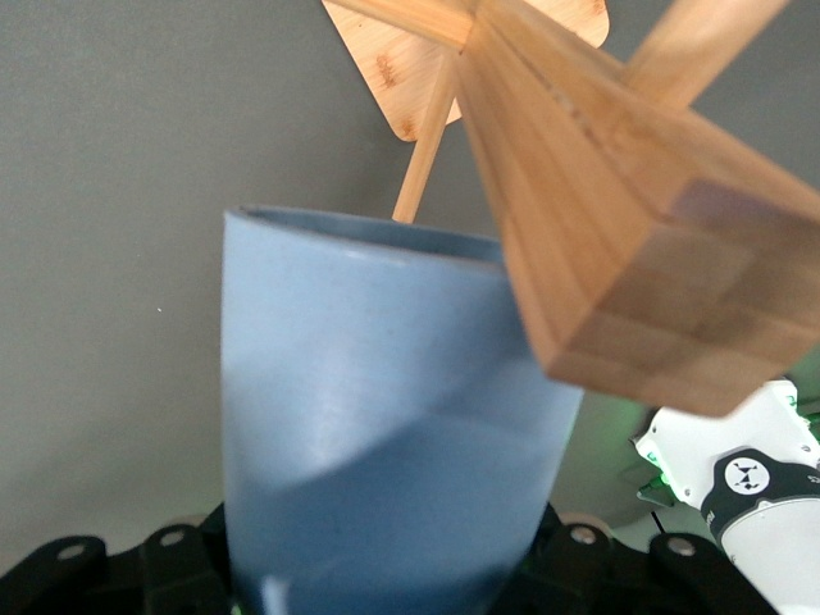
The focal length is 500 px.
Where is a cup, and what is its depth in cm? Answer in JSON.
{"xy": [383, 422], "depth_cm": 8.2}
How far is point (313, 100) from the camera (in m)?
0.359
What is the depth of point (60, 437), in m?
0.583
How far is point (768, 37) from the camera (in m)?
0.345
